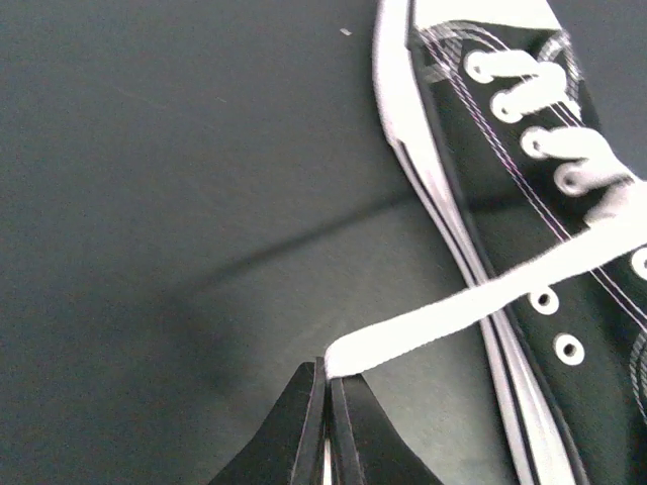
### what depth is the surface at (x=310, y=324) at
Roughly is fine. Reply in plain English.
It's about 0.14 meters away.

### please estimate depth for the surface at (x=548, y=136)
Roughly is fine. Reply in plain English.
It's roughly 0.13 meters from the lens.

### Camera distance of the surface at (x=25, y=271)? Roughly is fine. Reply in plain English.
Close to 0.12 meters.

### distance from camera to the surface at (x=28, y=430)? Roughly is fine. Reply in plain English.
I'd say 0.12 meters.

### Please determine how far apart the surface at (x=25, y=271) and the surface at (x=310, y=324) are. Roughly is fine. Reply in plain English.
Approximately 0.09 meters.

